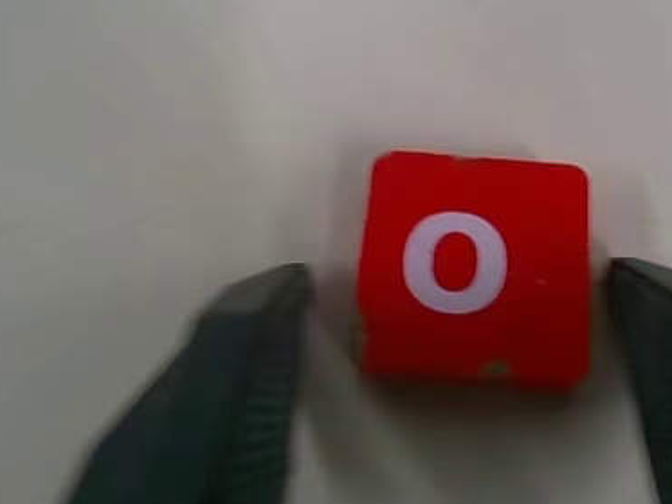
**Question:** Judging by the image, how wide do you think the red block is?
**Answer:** About 1.2 inches.

